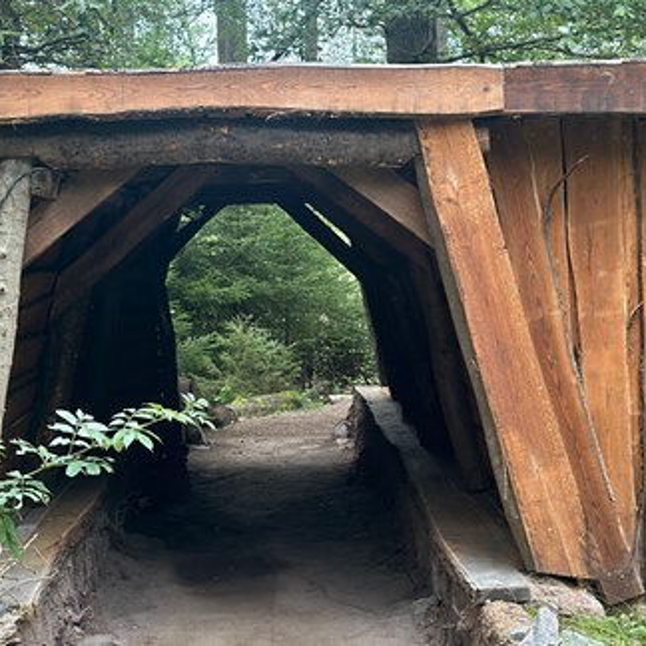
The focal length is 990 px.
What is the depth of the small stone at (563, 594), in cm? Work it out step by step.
Opposite edges: (530, 588), (605, 609)
Actual span: about 34.9 cm
Span in pixels = sqrt((605 - 530)^2 + (609 - 588)^2) = 78 px
Distance from the camera = focal length * actual span / span in pixels = 990 * 34.9 / 78 = 443.0 cm
